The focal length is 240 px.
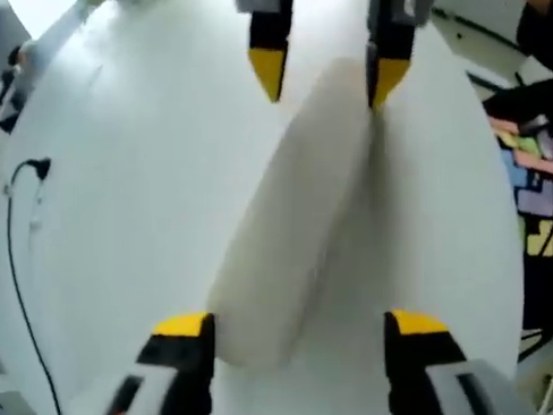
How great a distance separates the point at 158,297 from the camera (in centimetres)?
15.9

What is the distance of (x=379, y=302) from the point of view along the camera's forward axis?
137 mm

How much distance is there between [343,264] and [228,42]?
274 mm

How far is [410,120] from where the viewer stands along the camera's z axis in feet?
0.56

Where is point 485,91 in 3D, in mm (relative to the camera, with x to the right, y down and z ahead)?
(396, -231, 279)

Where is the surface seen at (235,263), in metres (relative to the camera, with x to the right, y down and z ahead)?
(-0.024, 0.032, 0.130)

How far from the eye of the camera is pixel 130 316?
6.20 inches

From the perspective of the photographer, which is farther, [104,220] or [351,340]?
[104,220]

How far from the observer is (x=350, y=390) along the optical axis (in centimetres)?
12.1

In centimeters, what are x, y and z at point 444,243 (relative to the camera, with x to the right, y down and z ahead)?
(12.2, 2.6, 14.0)

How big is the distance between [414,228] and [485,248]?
0.238ft

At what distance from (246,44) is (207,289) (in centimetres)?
25.5

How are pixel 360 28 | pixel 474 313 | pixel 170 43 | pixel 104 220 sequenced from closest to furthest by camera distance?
pixel 474 313 < pixel 104 220 < pixel 360 28 < pixel 170 43

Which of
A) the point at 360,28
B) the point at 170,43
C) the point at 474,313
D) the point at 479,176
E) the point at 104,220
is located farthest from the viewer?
the point at 170,43

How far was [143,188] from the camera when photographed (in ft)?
0.62

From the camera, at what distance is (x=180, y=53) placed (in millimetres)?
242

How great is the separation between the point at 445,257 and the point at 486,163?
0.345 ft

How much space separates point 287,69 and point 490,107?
0.27 meters

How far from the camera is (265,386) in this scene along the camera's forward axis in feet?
0.43

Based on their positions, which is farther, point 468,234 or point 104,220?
point 104,220

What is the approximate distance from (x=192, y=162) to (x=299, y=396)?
0.20 m

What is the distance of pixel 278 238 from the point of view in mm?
127

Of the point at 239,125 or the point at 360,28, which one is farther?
the point at 360,28
